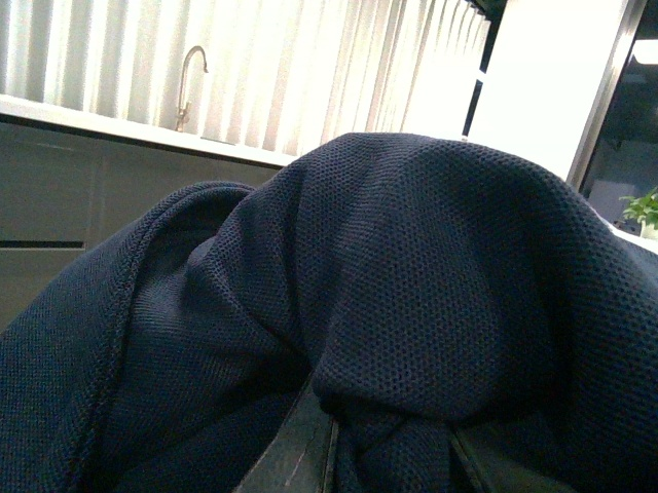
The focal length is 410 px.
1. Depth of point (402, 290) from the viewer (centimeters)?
6.5 cm
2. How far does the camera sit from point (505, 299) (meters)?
0.068 m
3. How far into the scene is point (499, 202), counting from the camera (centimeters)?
6.8 cm
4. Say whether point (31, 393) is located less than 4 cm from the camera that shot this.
nope
